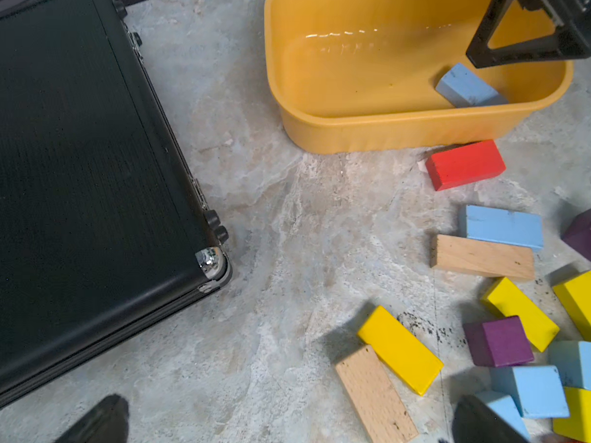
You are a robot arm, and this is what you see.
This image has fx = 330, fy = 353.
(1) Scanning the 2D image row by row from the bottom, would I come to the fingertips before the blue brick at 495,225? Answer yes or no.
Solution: Yes.
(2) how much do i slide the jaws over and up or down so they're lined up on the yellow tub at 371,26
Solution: Right: 8.8 cm and up: 10.2 cm.
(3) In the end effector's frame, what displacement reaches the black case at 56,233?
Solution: Left: 16.2 cm, down: 2.3 cm and forward: 13.7 cm.
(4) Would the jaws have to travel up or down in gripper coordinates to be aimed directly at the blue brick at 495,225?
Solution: Down.
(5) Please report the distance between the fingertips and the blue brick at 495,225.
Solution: 25.1 cm.
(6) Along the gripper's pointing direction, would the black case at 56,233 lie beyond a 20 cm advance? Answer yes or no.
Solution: No.
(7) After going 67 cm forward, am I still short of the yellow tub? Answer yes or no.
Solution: No.
